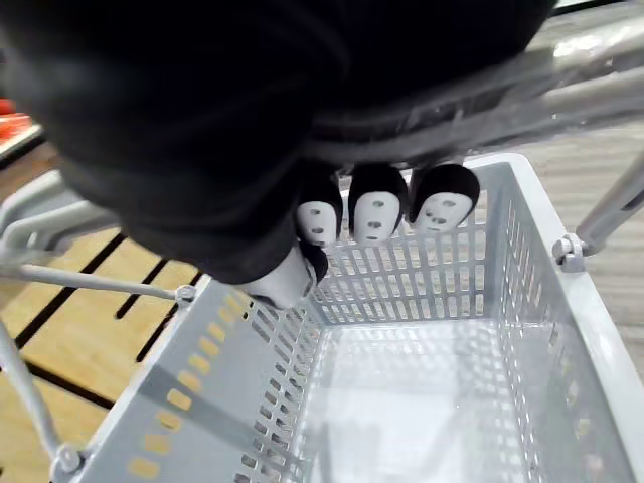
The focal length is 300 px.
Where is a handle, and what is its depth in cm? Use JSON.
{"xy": [622, 201], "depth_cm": 10.5}
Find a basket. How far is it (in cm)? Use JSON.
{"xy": [446, 357], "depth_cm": 33.4}
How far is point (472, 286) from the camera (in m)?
0.32
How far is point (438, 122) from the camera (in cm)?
6.5
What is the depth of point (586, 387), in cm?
11.8
